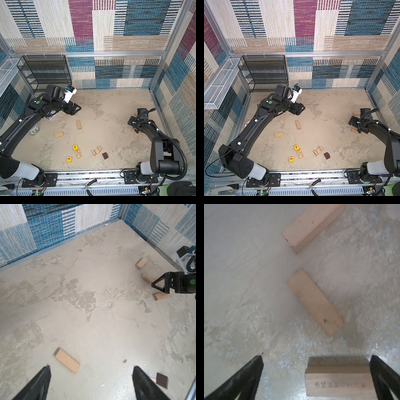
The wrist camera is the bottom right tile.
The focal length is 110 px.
- Under 2.8 in from my fingertips to the engraved bar @ [338, 380]?
- Yes
